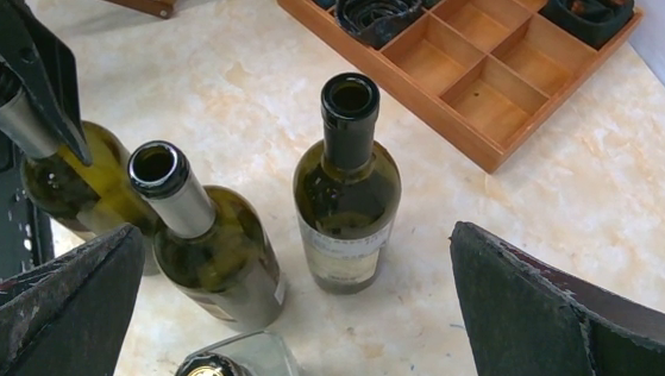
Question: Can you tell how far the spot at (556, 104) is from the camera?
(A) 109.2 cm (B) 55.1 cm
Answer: B

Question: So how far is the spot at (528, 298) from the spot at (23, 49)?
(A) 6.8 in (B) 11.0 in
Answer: B

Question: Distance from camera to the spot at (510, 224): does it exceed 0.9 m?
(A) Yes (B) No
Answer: B

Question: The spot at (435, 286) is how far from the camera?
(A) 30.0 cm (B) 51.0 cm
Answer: B

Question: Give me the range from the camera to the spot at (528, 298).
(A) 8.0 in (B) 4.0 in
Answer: B

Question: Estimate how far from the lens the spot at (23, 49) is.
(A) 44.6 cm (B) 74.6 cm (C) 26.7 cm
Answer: C

